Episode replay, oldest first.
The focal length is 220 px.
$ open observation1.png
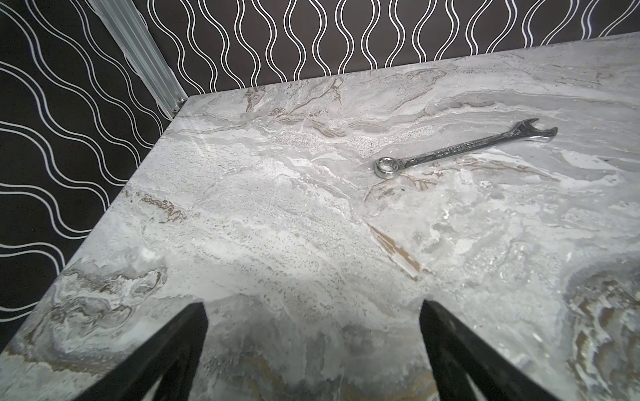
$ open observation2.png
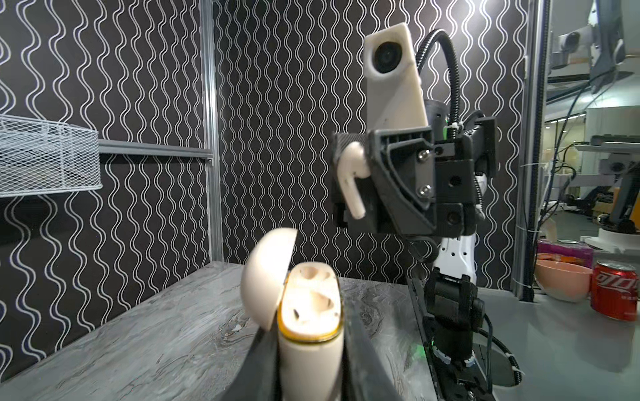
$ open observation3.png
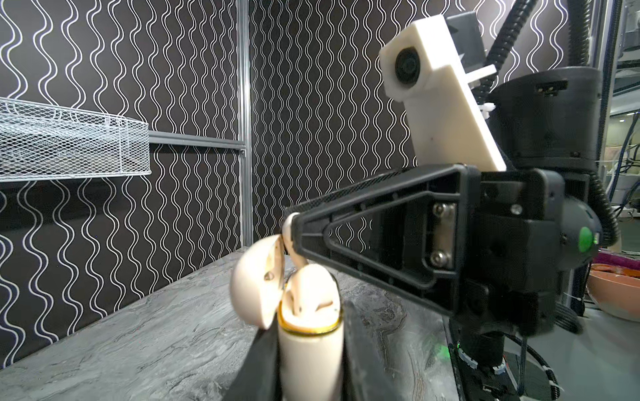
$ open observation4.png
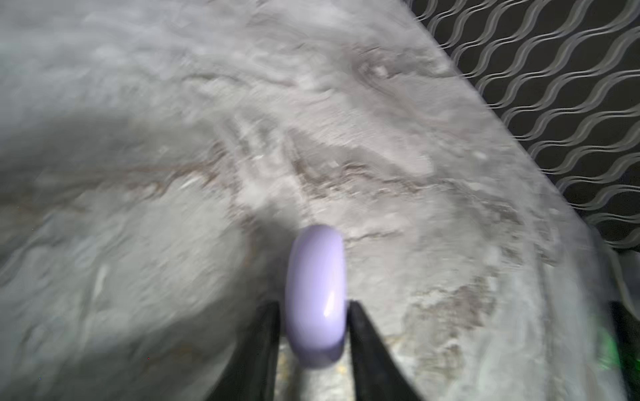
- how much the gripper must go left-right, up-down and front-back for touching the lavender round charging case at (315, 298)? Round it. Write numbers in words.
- Zero centimetres to the right, three centimetres up, one centimetre back
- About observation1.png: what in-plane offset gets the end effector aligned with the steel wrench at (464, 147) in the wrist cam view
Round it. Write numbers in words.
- Fifteen centimetres to the right, two centimetres up
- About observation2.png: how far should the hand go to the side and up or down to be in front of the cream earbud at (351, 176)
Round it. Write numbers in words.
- Two centimetres to the right, five centimetres up
